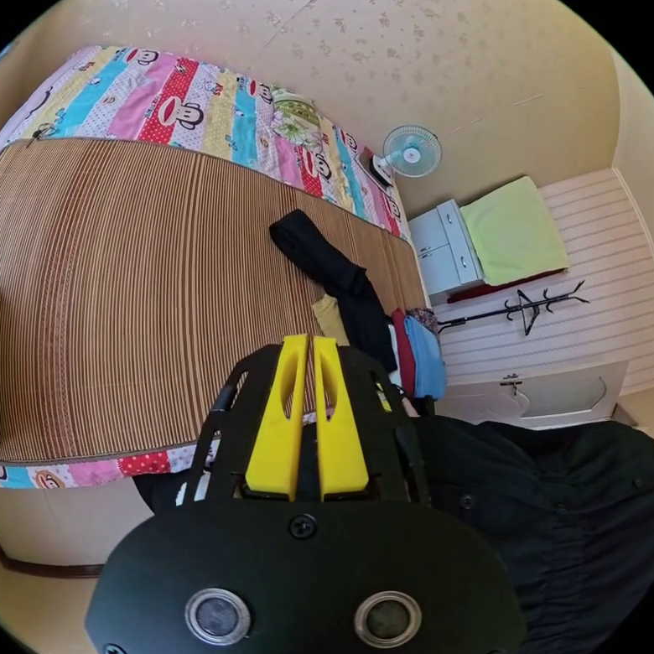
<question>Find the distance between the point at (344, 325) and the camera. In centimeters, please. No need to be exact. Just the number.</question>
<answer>80</answer>
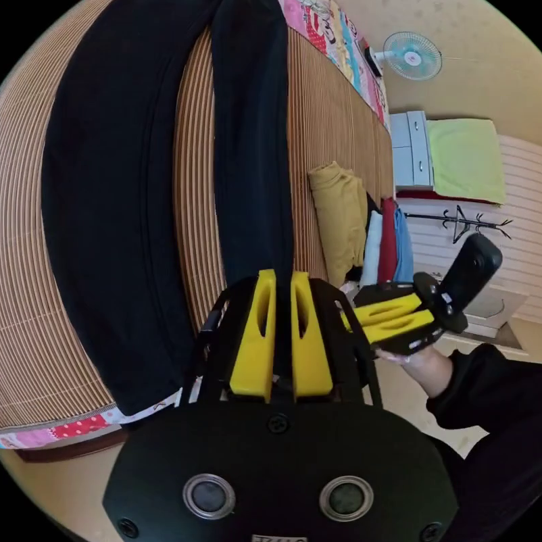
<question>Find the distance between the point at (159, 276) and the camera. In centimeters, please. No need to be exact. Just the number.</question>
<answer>26</answer>
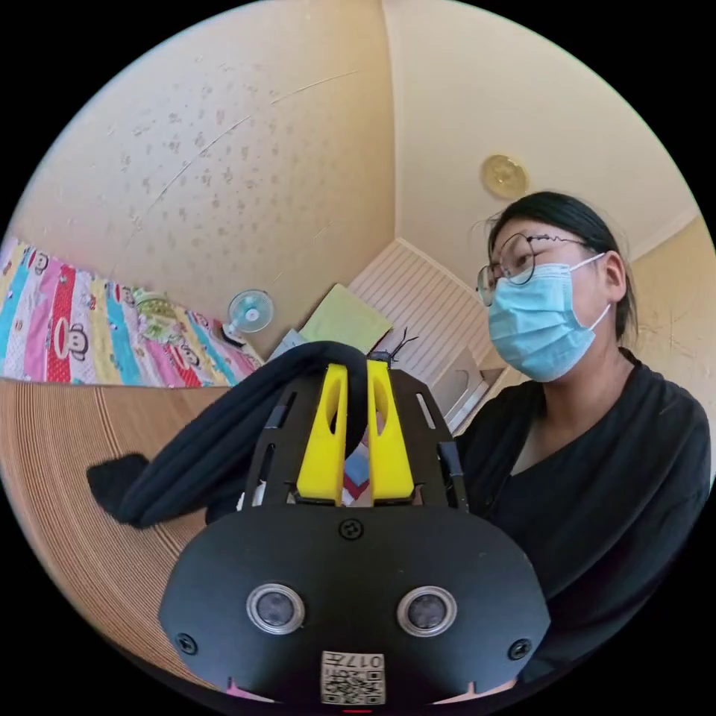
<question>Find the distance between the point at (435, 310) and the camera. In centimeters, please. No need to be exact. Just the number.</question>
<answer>318</answer>
